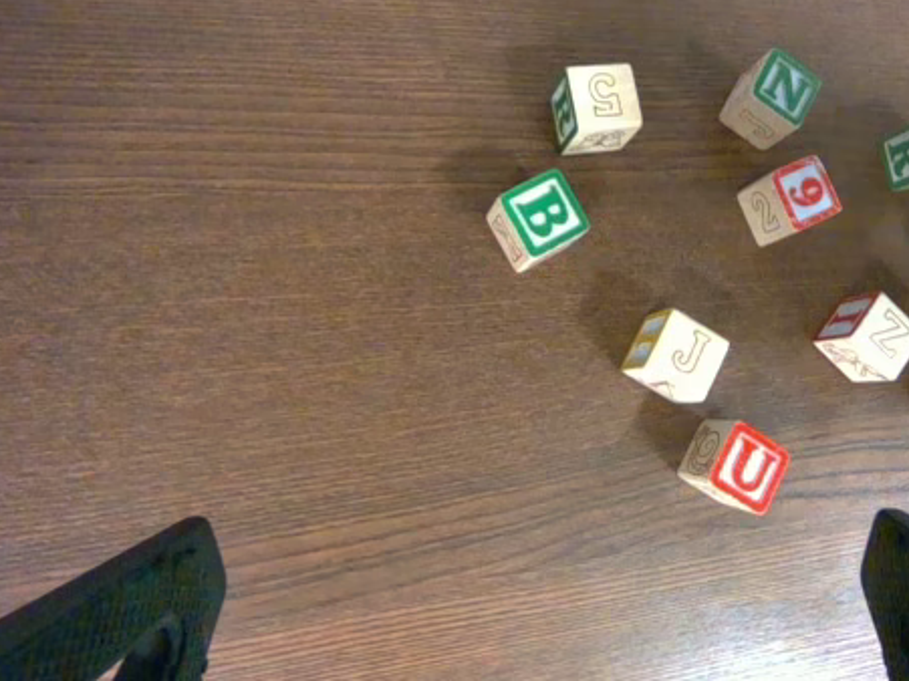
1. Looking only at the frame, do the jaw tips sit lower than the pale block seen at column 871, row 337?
Yes.
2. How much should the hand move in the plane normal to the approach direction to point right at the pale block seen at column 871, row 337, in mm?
The sideways and vertical offset from the gripper's axis to the pale block seen at column 871, row 337 is 151 mm right and 69 mm down.
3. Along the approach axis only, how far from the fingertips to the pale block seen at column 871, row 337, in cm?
About 19.9 cm along the axis.
